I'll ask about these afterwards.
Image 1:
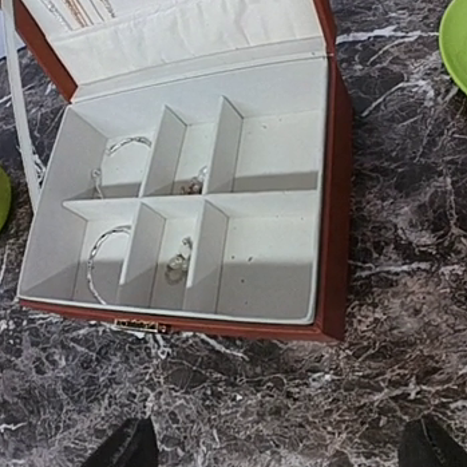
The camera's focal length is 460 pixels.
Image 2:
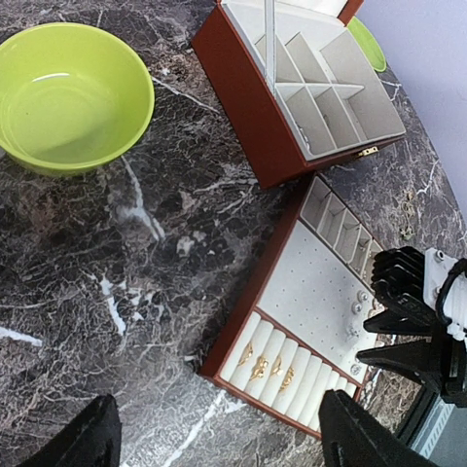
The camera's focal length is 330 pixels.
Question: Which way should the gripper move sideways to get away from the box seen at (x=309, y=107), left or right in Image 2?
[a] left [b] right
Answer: [a]

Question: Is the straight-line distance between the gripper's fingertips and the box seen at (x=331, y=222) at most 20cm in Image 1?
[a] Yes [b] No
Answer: [a]

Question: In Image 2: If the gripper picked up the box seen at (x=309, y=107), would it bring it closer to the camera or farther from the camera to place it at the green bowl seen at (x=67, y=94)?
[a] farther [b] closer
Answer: [b]

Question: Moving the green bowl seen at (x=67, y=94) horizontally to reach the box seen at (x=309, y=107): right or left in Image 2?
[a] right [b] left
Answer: [a]

